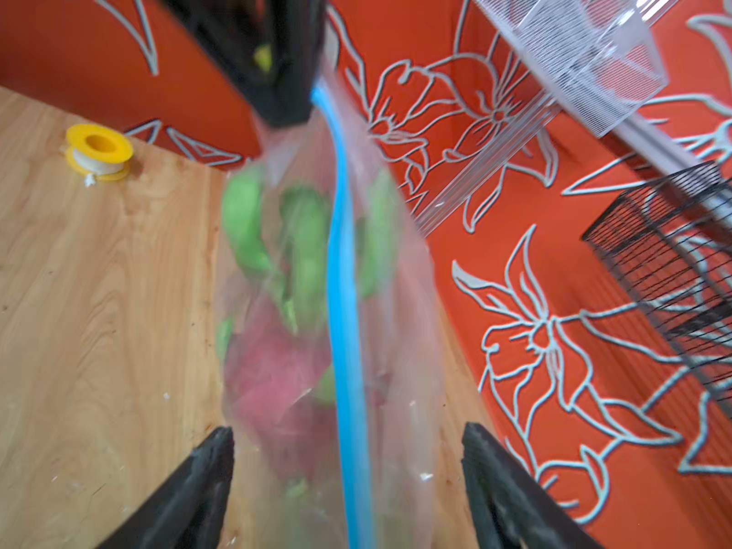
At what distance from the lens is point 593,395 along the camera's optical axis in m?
0.474

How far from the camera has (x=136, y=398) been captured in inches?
9.71

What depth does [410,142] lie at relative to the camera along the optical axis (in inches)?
22.68

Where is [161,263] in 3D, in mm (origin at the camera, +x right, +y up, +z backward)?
(-223, 12, -322)

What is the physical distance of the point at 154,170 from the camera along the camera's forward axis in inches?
14.96

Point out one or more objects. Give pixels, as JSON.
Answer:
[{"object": "dragon fruit", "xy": [276, 370]}]

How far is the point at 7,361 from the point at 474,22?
0.623m

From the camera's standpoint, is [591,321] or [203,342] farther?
[591,321]

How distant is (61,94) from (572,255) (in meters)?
0.768

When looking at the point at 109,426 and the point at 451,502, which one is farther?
the point at 451,502

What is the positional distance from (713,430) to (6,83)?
3.051ft

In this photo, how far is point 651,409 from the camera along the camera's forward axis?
427 millimetres

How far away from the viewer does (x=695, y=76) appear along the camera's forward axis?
1.437 feet

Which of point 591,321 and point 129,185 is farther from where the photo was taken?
point 591,321

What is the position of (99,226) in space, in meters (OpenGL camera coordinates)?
(-0.275, 0.047, -0.301)

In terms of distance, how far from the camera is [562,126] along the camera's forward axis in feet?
1.855

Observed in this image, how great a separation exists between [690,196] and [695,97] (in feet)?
0.460

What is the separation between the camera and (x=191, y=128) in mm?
447
